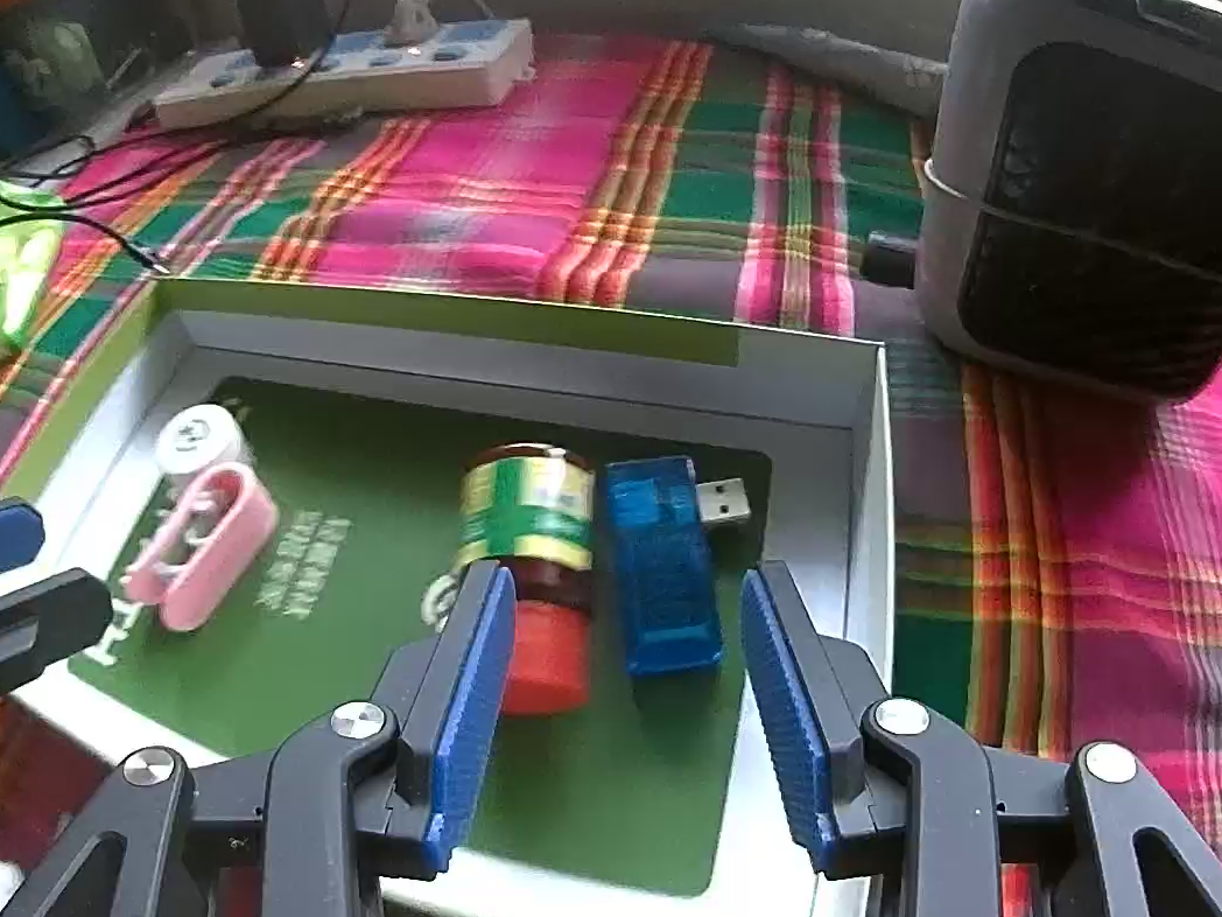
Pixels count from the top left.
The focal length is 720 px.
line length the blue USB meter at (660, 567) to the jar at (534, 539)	1.2in
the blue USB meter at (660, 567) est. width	0.9in
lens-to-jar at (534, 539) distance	5.9in
